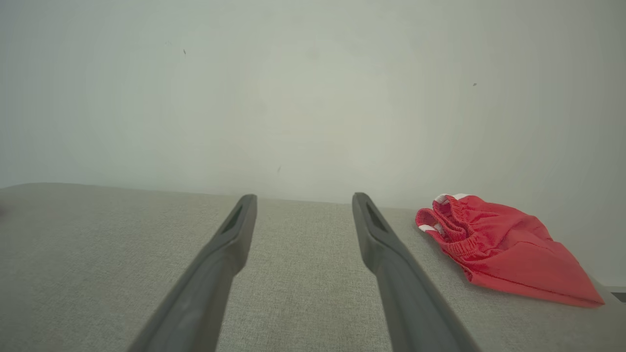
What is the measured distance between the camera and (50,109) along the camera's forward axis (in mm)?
579

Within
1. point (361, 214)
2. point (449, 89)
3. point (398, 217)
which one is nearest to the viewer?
point (361, 214)

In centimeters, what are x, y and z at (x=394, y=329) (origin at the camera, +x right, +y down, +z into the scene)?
(2.2, 3.8, 6.5)

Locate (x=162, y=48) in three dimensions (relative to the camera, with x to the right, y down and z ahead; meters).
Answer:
(-0.322, -0.307, 0.496)

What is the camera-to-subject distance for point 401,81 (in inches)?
18.43

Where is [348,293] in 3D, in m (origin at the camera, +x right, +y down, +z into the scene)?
(0.035, 0.101, 0.243)

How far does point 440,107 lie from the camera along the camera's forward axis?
1.570 feet

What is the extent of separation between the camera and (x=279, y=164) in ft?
1.852

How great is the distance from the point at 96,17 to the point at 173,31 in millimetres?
187

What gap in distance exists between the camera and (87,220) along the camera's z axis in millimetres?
332

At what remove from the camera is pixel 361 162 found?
1.775 ft

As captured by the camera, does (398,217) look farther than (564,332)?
Yes

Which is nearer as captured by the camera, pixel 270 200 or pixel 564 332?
pixel 564 332

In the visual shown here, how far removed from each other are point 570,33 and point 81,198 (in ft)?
2.990

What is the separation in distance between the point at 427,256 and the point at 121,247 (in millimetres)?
376

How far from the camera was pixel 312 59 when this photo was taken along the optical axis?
0.472 metres

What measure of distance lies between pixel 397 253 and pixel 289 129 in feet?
1.597

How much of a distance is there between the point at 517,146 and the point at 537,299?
37.0 cm

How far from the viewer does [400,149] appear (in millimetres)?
520

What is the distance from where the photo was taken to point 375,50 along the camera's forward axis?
453 millimetres

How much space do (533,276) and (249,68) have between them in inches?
22.10

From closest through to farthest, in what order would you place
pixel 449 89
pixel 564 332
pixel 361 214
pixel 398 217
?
pixel 361 214 < pixel 564 332 < pixel 398 217 < pixel 449 89

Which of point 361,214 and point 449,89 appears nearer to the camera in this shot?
point 361,214
